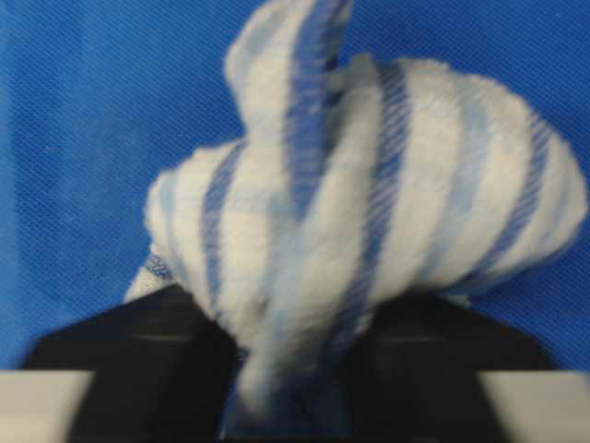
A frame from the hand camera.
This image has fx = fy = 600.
By my estimate, the point at 22,172 is 17.6 centimeters from the camera.
From the viewpoint of this photo, the point at 497,41 is 17.2 centimeters away.
The point at 79,24 sits 17.6 centimeters from the camera.
The point at 49,170 appears at a camera distance of 17.6 centimeters.
The vector from the point at 577,120 to the point at 422,48 has a length of 4.9 centimeters.
